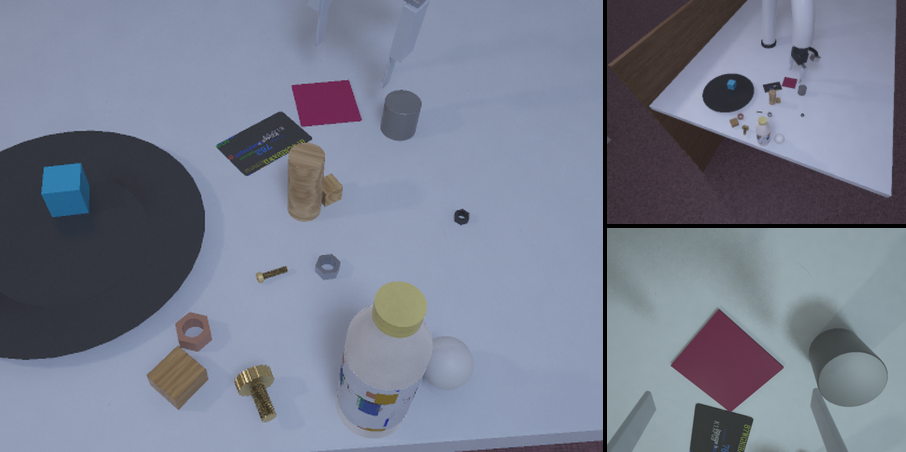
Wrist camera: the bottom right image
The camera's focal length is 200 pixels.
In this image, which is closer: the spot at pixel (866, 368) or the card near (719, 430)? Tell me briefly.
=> Should be the spot at pixel (866, 368).
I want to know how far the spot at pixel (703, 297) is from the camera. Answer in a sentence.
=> That's 13.8 cm.
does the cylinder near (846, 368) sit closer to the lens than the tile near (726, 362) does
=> yep
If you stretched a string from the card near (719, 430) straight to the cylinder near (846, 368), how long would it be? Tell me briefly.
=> Straight line: 13.5 cm.
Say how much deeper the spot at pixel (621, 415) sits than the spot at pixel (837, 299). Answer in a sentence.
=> That's about 6.5 cm.
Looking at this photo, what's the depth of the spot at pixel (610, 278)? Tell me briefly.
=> About 14.1 cm.
